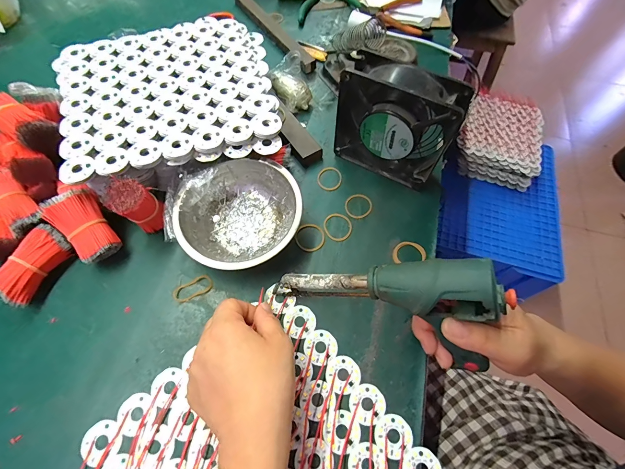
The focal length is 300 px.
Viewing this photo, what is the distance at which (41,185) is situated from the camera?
0.32m

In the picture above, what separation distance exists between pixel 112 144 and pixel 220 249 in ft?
0.48

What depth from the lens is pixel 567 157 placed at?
4.539ft

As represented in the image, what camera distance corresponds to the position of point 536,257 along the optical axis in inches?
33.66

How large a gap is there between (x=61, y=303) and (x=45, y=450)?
0.12 metres

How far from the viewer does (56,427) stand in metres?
0.26

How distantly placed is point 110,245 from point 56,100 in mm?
173

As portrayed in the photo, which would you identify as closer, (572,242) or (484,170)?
(484,170)

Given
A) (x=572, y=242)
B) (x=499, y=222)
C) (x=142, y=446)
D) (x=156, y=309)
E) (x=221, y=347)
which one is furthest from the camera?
(x=572, y=242)

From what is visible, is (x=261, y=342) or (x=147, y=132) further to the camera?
(x=147, y=132)

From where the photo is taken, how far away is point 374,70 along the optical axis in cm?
30.4

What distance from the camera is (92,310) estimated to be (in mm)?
296

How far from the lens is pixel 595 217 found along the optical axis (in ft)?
4.09

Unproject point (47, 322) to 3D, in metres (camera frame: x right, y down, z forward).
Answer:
(-0.255, 0.085, 0.291)

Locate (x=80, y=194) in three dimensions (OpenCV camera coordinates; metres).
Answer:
(-0.229, -0.040, 0.299)

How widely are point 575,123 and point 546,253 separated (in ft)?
4.29

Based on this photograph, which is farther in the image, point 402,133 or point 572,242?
point 572,242

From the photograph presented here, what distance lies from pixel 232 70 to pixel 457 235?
2.495 feet

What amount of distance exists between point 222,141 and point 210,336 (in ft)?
0.62

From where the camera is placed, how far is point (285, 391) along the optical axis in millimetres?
210

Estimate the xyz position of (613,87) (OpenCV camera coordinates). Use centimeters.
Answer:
(165.0, -80.4, 165.3)

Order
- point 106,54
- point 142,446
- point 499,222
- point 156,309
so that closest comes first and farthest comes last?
point 142,446 < point 156,309 < point 106,54 < point 499,222

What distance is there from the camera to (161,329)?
0.29 metres
